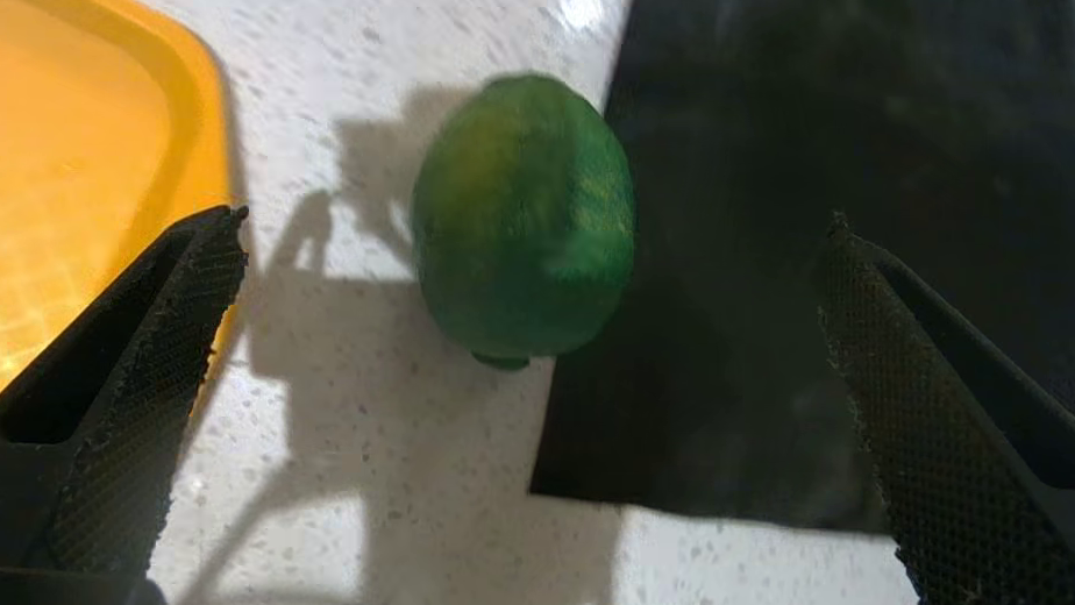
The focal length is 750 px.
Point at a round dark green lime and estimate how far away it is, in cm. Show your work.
Location: (522, 215)
Endpoints: (522, 73), (522, 367)
Apparent size = 367 - 73 = 294 px
Physical size ≈ 8.3 cm
Depth = focal length * physical size / apparent size = 750 * 8.3 / 294 = 21.2 cm
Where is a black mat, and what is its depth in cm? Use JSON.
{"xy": [826, 149], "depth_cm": 29.2}
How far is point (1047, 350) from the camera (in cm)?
32.3
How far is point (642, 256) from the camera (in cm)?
26.8
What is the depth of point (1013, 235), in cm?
31.9
